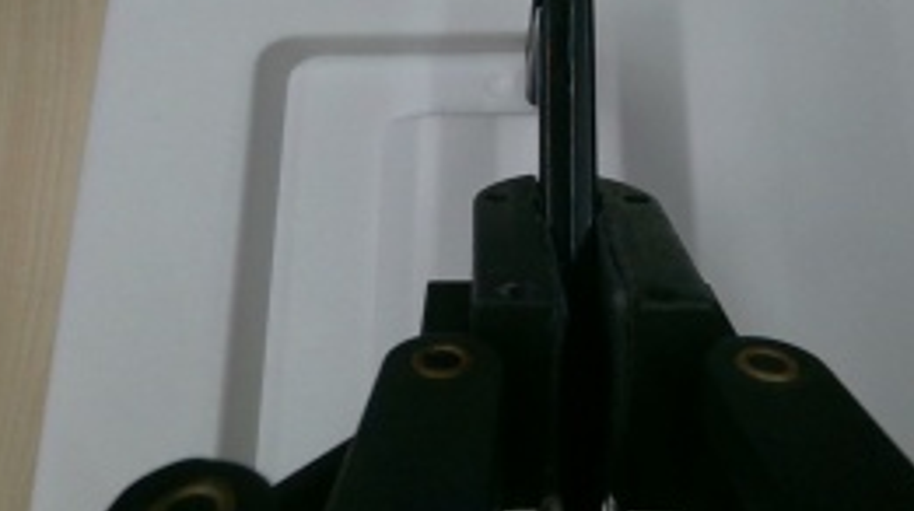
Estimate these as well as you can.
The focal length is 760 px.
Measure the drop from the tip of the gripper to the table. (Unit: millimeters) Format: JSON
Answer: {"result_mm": 183}
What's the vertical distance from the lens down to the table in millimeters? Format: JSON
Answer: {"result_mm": 294}
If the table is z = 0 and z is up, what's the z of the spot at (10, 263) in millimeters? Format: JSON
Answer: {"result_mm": 0}
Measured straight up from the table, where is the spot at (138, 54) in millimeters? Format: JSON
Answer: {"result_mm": 147}
